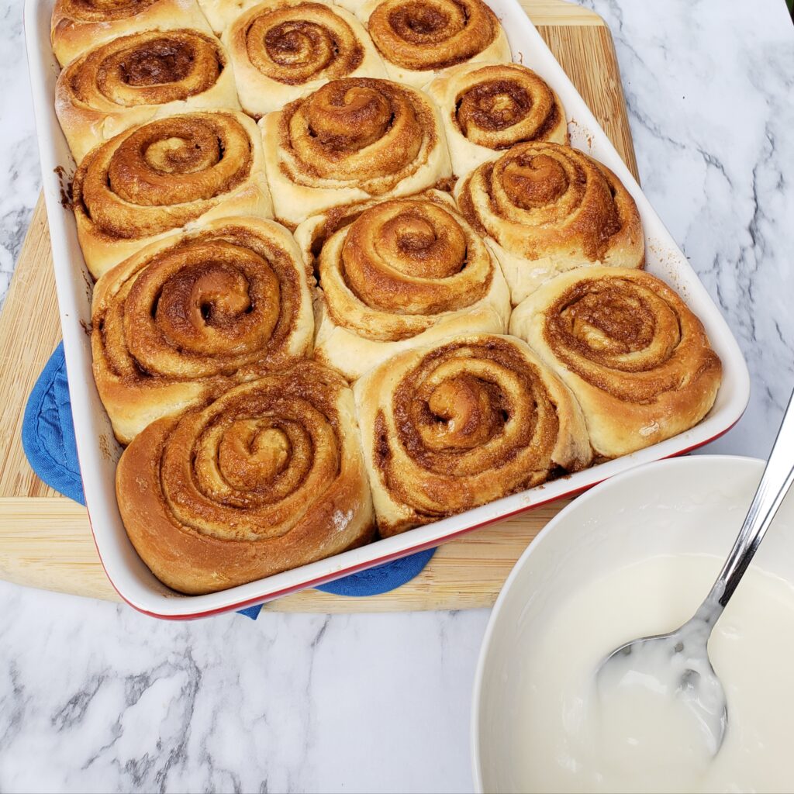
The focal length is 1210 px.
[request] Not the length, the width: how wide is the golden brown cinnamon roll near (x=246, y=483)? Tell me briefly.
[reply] 0.085m wide.
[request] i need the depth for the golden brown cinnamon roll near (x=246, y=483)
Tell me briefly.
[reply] 0.410m.
